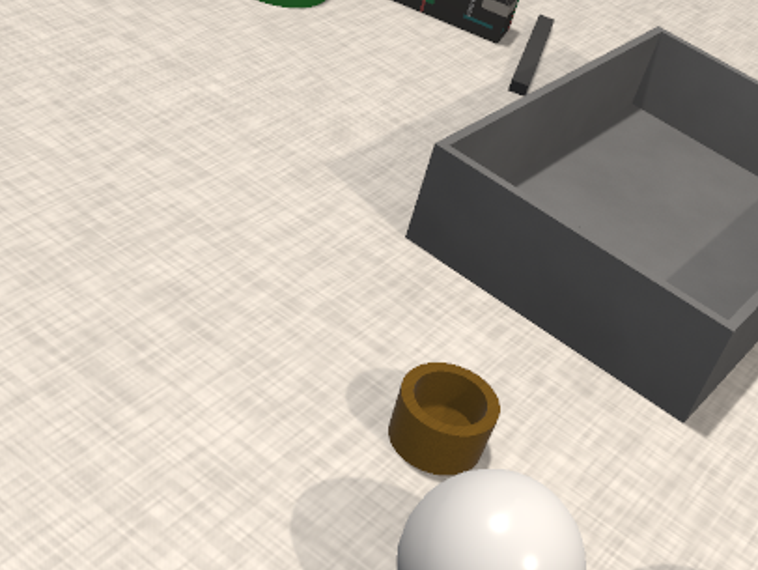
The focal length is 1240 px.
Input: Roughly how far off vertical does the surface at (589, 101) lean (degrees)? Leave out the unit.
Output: 0
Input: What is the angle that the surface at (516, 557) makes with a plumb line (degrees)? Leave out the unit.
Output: 54
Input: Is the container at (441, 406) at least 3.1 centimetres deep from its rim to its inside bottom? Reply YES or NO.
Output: NO
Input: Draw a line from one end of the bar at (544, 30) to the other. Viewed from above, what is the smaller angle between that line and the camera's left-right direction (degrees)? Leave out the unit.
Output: 74
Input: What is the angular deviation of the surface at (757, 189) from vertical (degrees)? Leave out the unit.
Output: 89
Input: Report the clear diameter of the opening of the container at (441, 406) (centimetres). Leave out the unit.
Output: 2.7
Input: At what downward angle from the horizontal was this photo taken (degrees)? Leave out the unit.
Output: 38
